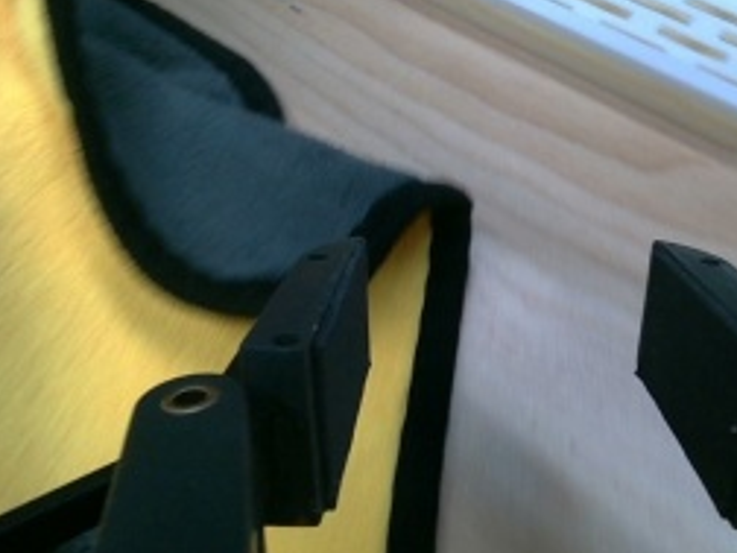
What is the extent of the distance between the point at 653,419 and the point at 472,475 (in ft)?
0.136

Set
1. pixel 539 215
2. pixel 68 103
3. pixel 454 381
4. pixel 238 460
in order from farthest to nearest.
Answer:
1. pixel 68 103
2. pixel 539 215
3. pixel 454 381
4. pixel 238 460

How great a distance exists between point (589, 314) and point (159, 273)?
10.5 cm

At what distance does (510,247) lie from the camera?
158 millimetres

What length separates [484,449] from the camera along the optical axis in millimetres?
133

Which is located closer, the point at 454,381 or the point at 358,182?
the point at 454,381

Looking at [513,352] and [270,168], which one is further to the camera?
[270,168]

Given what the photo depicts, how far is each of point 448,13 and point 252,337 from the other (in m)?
0.166

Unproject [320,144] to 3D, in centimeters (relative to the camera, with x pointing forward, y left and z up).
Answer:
(18.0, 1.3, 3.7)

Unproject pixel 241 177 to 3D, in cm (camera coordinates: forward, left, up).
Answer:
(17.7, 3.3, 2.7)

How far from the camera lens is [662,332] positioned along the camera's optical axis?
0.092m

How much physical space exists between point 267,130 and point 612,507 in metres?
0.132

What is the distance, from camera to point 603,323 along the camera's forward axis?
14.4cm

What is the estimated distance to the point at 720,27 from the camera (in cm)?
17.4

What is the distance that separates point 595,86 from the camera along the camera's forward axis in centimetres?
18.3

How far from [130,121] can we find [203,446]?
0.149 meters

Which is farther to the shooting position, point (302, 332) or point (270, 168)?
point (270, 168)

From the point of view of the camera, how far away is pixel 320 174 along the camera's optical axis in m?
0.175

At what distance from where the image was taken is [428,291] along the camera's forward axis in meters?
0.155

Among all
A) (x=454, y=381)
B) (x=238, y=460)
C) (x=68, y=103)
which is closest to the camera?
(x=238, y=460)

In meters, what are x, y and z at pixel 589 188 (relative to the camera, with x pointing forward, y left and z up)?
(0.165, -0.059, 0.024)

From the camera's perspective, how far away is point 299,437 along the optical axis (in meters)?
0.076

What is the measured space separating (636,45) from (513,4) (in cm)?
3.9
